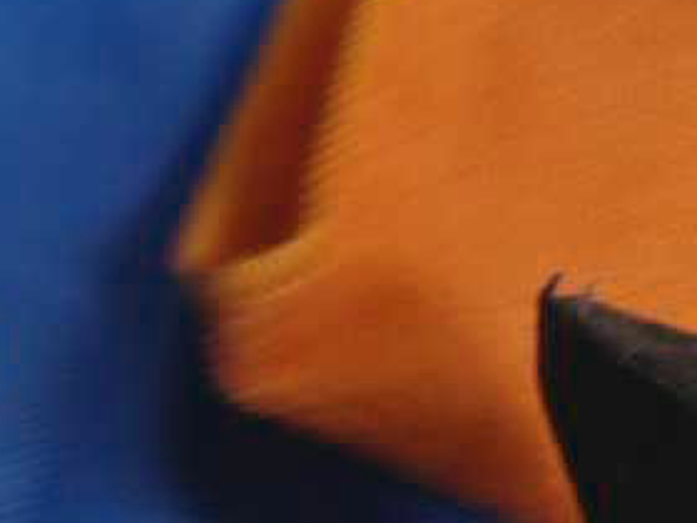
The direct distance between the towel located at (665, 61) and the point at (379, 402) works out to 6.6 centimetres.
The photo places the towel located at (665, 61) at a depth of 21.9 centimetres.
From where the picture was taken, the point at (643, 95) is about 21.7 centimetres away.
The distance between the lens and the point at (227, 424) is 19.3 centimetres.
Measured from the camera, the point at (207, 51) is 21.4 centimetres away.
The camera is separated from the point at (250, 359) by 18.3 centimetres.
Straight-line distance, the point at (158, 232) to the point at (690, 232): 6.8 centimetres.
